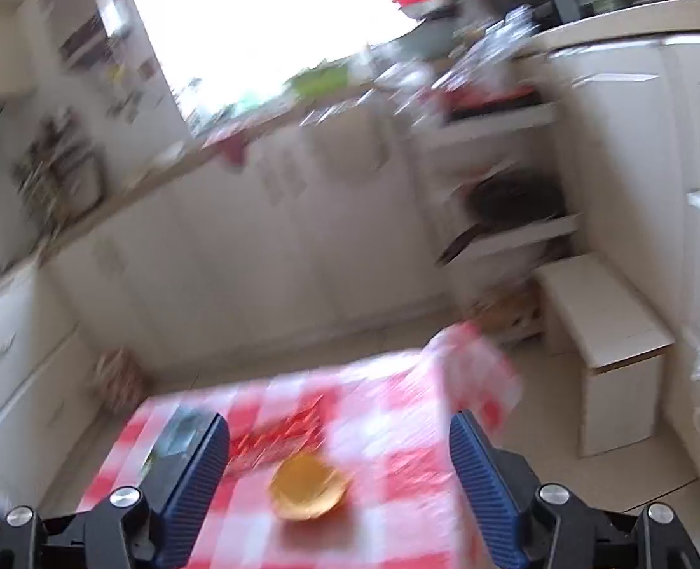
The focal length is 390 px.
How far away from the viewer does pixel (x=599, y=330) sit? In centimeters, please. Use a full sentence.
The z-distance from the camera to pixel (x=599, y=330) is 60.2 centimeters.
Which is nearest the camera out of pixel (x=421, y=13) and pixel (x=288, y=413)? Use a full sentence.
When pixel (x=421, y=13) and pixel (x=288, y=413) are compared by distance to the camera, the closer is pixel (x=288, y=413).
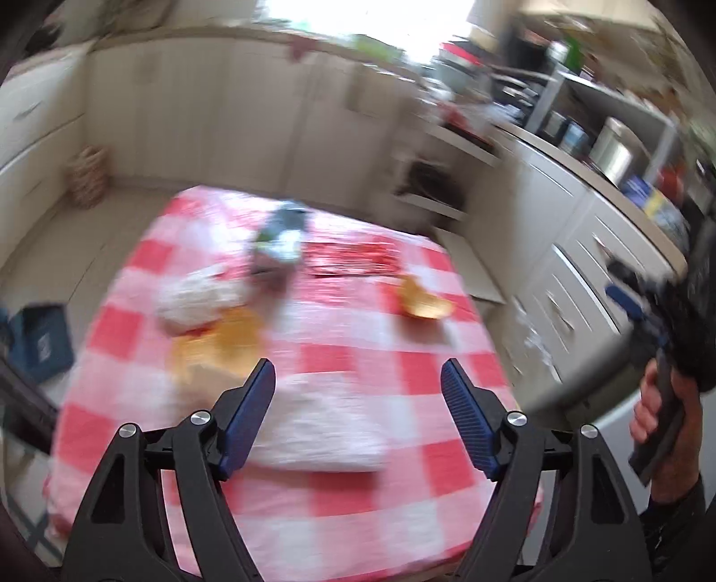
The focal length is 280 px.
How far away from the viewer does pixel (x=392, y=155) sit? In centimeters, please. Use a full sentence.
The z-distance from the camera to pixel (x=392, y=155) is 101.5 centimeters.
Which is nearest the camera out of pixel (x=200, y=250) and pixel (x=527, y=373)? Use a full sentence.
When pixel (x=200, y=250) and pixel (x=527, y=373) are compared by distance to the camera, the closer is pixel (x=200, y=250).
